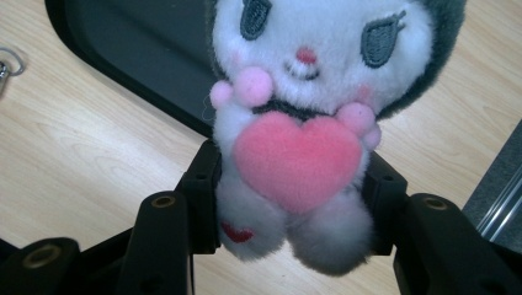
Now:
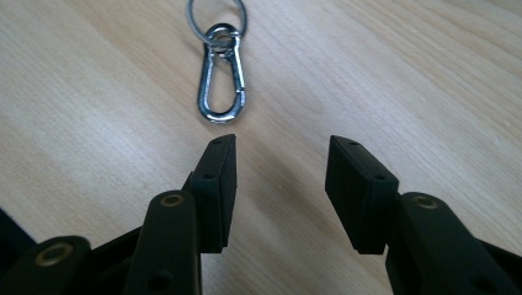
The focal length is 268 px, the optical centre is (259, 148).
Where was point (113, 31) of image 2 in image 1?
[94, 197]
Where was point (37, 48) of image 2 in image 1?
[64, 211]
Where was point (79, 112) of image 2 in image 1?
[89, 234]
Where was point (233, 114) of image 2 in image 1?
hidden
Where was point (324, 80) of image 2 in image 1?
hidden
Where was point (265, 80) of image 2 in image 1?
hidden
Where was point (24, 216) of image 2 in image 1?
hidden
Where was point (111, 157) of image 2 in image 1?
hidden
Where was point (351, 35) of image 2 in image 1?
hidden
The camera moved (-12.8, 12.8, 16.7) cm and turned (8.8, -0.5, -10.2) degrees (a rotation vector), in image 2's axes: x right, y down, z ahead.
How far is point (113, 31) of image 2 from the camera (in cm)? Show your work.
Same point in image 1: (94, 197)
Lens distortion: small
Corrected for the turn = (94, 197) rotated by (-8.8, 0.5, 10.2) degrees = (82, 209)
Shift in y = 209 − 31 = 178 px
Pixels from centre = 209 − 148 = 61 px
Depth = (focal length × move down − pixels from centre × move ahead) ÷ shift = (268 × 12.8 − 61 × 16.7) ÷ 178 = (3430.4 − 1018.7) ÷ 178 = 2411.7 ÷ 178 = 13.5 cm
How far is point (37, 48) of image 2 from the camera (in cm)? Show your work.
Same point in image 1: (64, 211)
Lens distortion: small
Corrected for the turn = (64, 211) rotated by (-8.8, 0.5, 10.2) degrees = (48, 218)
Shift in y = 218 − 48 = 170 px
Pixels from centre = 218 − 148 = 70 px
Depth = (focal length × move down − pixels from centre × move ahead) ÷ shift = (268 × 12.8 − 70 × 16.7) ÷ 170 = (3430.4 − 1169) ÷ 170 = 2261.4 ÷ 170 = 13.3 cm
